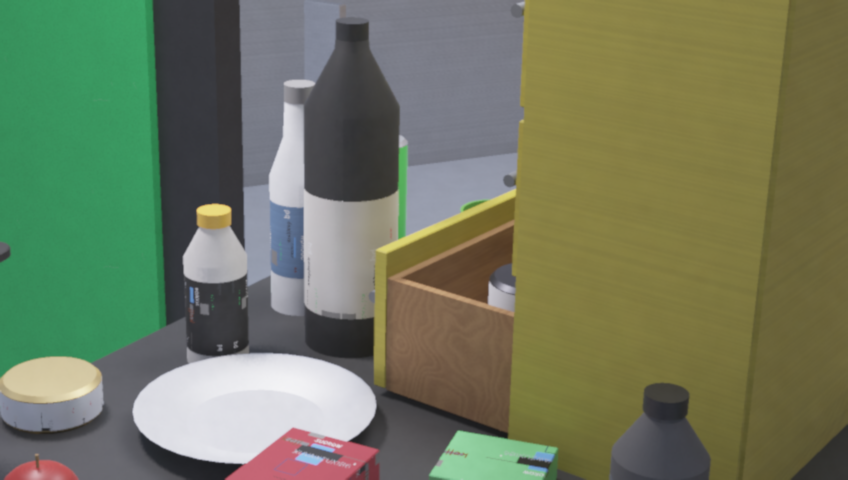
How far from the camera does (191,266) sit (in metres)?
1.294

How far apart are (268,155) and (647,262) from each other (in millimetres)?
3842

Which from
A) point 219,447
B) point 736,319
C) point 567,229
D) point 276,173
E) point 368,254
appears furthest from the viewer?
point 276,173

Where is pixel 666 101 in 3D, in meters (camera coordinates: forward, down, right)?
(1.018, -0.098, 0.171)

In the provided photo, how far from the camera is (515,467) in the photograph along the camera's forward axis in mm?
1111

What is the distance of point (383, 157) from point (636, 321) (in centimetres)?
32.2

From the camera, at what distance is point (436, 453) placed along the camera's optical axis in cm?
118.6

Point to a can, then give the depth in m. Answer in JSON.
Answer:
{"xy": [51, 395], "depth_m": 1.191}

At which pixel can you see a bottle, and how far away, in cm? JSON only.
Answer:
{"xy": [215, 288], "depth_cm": 129.4}

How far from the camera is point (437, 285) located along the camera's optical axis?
129.3 centimetres

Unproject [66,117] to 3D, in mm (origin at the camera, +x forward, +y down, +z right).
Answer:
(2547, -216, -631)

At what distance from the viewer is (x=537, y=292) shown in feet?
3.711

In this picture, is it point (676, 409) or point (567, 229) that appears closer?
point (676, 409)

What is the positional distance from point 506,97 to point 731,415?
13.701 feet

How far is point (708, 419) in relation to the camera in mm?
1068

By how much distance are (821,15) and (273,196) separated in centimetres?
61.0

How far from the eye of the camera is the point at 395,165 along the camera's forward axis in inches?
51.91

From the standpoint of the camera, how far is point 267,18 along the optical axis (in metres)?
4.673

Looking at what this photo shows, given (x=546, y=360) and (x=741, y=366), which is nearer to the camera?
(x=741, y=366)
